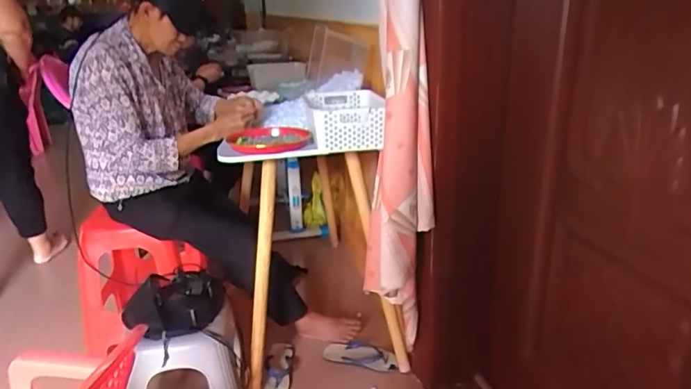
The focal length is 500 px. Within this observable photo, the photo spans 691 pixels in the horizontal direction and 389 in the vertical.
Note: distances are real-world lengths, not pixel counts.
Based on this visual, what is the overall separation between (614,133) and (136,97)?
3.831 feet

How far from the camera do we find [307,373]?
5.220ft

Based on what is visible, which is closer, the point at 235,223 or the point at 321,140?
the point at 321,140

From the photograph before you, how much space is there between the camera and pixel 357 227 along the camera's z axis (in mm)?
2347

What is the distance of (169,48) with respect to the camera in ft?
4.461

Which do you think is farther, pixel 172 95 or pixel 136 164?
pixel 172 95

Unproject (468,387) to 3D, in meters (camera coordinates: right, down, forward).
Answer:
(0.352, 0.553, 1.441)

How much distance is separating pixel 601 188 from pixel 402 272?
1.594 feet

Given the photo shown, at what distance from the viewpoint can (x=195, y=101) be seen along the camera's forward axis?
1.689 meters

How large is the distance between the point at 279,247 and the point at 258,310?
97.5 centimetres

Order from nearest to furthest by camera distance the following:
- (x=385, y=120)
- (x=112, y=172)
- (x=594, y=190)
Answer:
1. (x=594, y=190)
2. (x=385, y=120)
3. (x=112, y=172)

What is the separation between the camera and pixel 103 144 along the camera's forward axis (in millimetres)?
1368

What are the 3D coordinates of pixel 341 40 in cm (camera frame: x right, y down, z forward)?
(-1.1, -46.3, 151.0)

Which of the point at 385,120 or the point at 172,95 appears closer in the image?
the point at 385,120

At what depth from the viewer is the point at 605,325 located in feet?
3.504

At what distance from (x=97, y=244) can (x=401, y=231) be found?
878 mm

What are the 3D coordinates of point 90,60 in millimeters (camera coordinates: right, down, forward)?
(-644, -338, 1270)

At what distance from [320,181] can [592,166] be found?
1574mm

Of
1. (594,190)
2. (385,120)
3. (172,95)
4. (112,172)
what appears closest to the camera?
(594,190)

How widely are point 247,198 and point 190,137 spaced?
87.1cm

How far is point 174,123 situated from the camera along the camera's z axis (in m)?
1.521

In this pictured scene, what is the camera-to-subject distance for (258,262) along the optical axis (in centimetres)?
138.4

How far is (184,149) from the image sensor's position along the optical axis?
1.496 m
